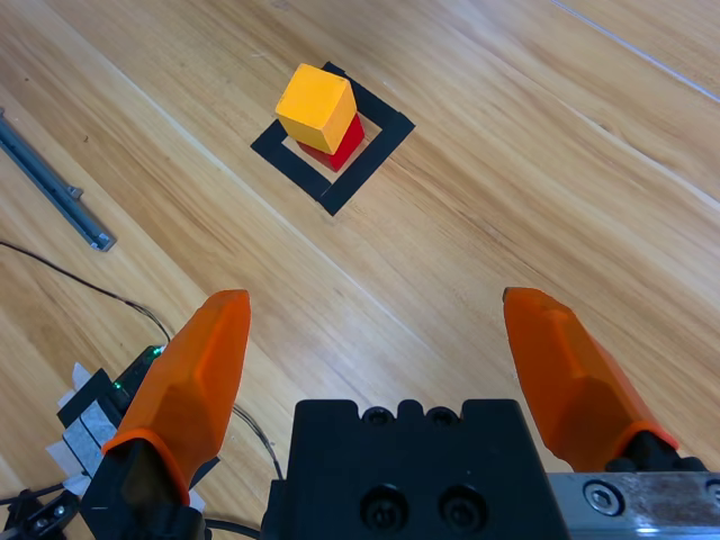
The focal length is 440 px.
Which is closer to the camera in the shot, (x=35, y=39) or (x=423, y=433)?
(x=423, y=433)

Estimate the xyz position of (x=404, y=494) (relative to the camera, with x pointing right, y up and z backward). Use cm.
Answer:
(0.7, -3.4, -7.0)

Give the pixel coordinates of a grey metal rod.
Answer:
[51,181]

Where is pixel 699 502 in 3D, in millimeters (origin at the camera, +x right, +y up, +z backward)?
(57, -37, -73)

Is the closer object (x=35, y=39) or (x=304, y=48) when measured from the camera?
(x=304, y=48)

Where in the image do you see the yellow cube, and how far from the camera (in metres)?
(316, 104), 0.297 metres

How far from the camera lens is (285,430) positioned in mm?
341

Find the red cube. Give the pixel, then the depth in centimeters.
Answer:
(343,149), 34.9 centimeters

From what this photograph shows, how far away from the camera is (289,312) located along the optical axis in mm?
356

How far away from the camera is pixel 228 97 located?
39.9 cm

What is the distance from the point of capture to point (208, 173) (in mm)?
389

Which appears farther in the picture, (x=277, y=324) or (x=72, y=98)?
(x=72, y=98)

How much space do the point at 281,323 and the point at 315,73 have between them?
7.39 inches

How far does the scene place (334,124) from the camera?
1.009ft

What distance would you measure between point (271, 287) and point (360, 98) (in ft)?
0.584

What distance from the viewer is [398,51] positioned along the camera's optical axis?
37.9 centimetres

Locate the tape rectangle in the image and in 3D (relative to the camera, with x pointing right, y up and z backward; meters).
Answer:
[366, 161], at (0.005, 0.098, -0.367)

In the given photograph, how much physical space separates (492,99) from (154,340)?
0.345 metres

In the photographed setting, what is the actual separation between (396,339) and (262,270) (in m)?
0.124

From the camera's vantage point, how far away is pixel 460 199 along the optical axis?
34.9 centimetres

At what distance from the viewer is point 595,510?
72 mm
